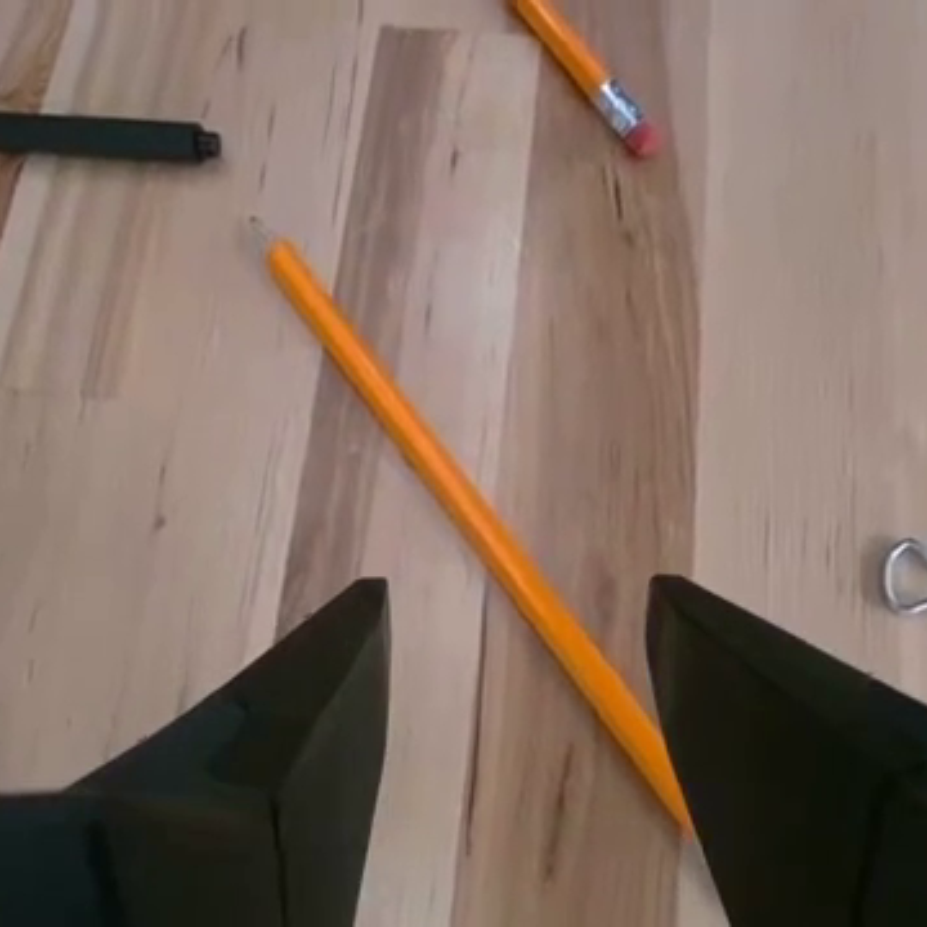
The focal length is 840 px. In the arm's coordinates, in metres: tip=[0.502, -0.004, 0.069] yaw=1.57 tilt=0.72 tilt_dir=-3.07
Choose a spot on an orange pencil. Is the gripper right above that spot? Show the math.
Orange pencil: at (547, 614)
Spot straight below the gripper: (520, 667)
Error right in the image ≈ 0.006 m
Error up in the image ≈ 0.010 m
Image right, in the arm's axes = (cos(yaw), sin(yaw)) = (cos(1.57), sin(1.57)) = (0.001, 1.000)
Image up, in the arm's axes = (-sin(yaw), cos(yaw)) = (-1.000, 0.001)
Move = error right * image right + error up * image up = 0.006 * (0.001, 1.000) + 0.010 * (-1.000, 0.001) = (-0.010, 0.006) m
New position = tip + move = (0.502, -0.004) + (-0.010, 0.006) = (0.492, 0.002) m
Length of the move = sqrt((-0.010)^2 + 0.006^2) = 0.012 m
Lined up (within 0.02 m)? 0.012 < 0.02, so yes
